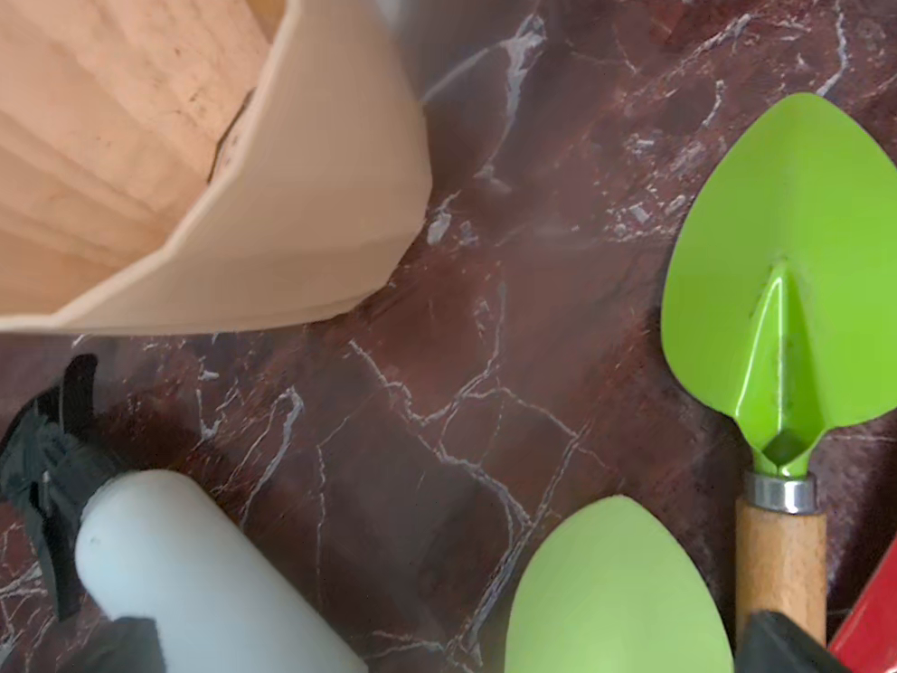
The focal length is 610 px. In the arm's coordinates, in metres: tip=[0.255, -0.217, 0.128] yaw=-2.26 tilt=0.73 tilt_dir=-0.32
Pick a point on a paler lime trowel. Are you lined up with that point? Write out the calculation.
Paler lime trowel: pixel (616, 656)
Going straight down, the gripper lands at: (553, 522)
Error right in the picture ≈ 0.018 m
Error up in the picture ≈ -0.038 m
Picture right, in the arm's axes = (cos(yaw), sin(yaw)) = (cos(-2.26), sin(-2.26)) = (-0.636, -0.772)
Picture up, in the arm's axes = (-sin(yaw), cos(yaw)) = (0.772, -0.636)
Move = error right × picture right + error up × picture up = 0.018 × (-0.636, -0.772) + (-0.038) × (0.772, -0.636) = (-0.041, 0.010) m
Target = tip + move = (0.255, -0.217) + (-0.041, 0.010) = (0.214, -0.207) m
Distance to move = √((-0.041)² + 0.010²) = 0.042 m
Lined up (within 0.02 m)? 0.042 ≥ 0.02, so no
